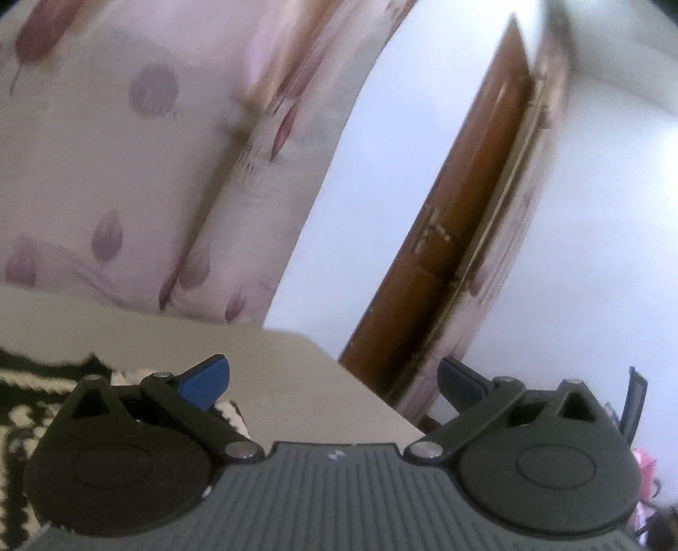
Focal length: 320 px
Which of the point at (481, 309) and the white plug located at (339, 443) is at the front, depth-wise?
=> no white plug in view
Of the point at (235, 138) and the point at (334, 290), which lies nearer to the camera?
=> the point at (235, 138)
